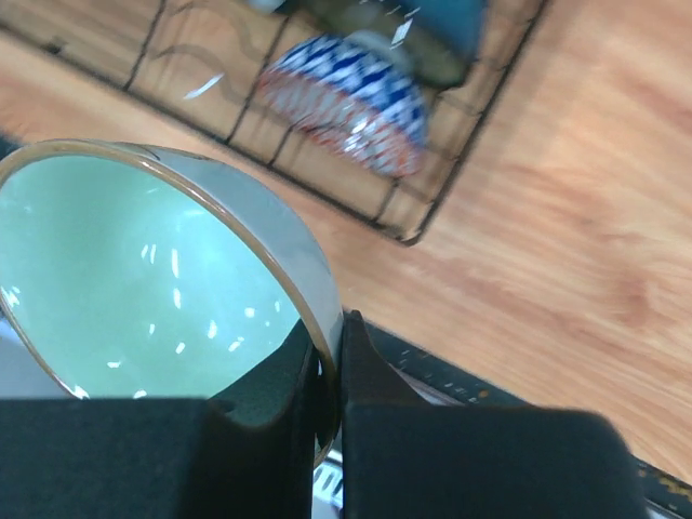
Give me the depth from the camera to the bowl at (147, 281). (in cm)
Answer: 16.9
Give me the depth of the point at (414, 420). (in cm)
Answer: 3.3
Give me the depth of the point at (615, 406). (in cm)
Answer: 37.8
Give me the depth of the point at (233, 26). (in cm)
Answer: 36.4
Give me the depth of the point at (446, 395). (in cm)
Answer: 39.8
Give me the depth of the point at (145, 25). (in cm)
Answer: 37.1
